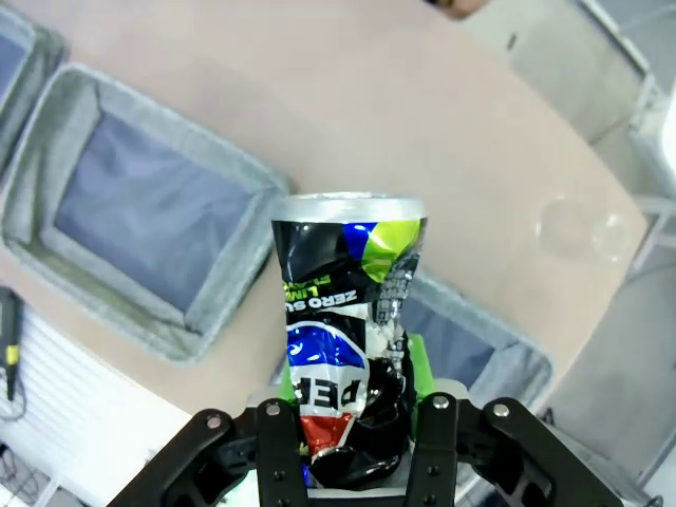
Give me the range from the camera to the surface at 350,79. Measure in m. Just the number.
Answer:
0.39
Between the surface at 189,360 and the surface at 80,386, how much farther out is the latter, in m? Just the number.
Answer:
0.17
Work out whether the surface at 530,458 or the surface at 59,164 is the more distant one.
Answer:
surface at 59,164
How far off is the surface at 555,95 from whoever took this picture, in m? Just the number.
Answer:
1.29
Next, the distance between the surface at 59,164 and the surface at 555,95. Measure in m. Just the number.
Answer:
1.63
